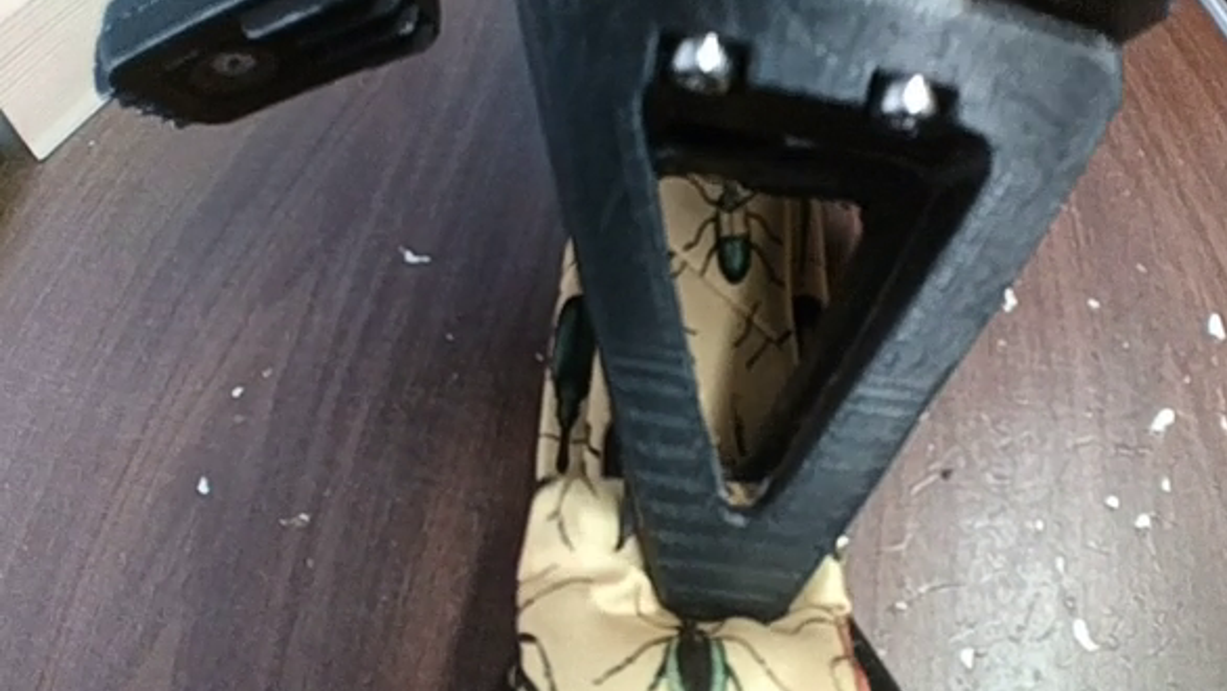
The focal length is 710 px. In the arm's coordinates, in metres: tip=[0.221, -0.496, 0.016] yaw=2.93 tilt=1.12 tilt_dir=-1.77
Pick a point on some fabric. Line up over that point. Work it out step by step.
Fabric: at (620, 679)
Going straight down, the gripper lands at: (695, 642)
Offset right in the image ≈ -0.007 m
Offset up in the image ≈ -0.009 m
Image right, in the arm's axes = (cos(yaw), sin(yaw)) = (cos(2.93), sin(2.93)) = (-0.978, 0.210)
Image up, in the arm's axes = (-sin(yaw), cos(yaw)) = (-0.210, -0.978)
Move = offset right · image right + offset up · image up = -0.007 · (-0.978, 0.210) + (-0.009) · (-0.210, -0.978) = (0.009, 0.007) m
Target = tip + move = (0.221, -0.496) + (0.009, 0.007) = (0.230, -0.489) m
Distance to move = √(0.009² + 0.007²) = 0.011 m
Already lined up (within 0.02 m)? 0.011 < 0.02, so yes
